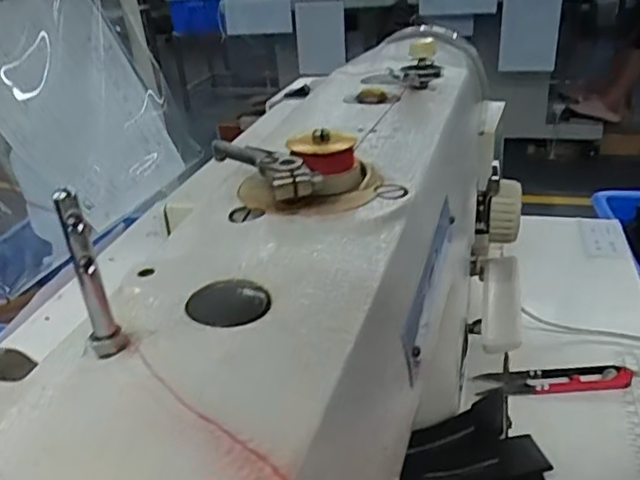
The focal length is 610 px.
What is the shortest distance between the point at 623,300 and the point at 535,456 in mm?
293

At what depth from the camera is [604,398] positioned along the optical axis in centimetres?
41.3

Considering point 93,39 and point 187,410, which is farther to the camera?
point 93,39

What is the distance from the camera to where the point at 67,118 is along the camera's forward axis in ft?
1.834

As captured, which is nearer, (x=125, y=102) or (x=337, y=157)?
(x=337, y=157)

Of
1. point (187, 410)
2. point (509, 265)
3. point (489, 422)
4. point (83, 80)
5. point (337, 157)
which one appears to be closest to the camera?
point (187, 410)

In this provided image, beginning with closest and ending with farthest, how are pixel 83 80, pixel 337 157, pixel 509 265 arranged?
pixel 337 157
pixel 509 265
pixel 83 80

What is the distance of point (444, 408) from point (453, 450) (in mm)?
114

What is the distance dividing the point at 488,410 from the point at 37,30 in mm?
479

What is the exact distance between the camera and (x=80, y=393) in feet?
0.413

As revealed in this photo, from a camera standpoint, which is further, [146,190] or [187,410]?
[146,190]

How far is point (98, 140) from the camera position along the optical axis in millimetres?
579

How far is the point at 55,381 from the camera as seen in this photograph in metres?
0.133

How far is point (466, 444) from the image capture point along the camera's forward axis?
36.9 centimetres

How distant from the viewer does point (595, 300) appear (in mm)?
598

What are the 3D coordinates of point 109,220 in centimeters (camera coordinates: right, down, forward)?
(-19.7, -1.8, 56.9)

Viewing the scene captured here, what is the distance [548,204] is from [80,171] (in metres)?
2.390

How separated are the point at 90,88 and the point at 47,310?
21.2 centimetres

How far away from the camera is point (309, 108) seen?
41.9cm

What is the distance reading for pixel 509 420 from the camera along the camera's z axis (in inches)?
15.97

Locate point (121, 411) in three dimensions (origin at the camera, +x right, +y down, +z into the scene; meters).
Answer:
(-0.038, 0.033, 0.117)

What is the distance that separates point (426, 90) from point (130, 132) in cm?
37.7

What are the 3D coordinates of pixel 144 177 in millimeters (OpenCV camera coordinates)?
(-179, -64, 619)
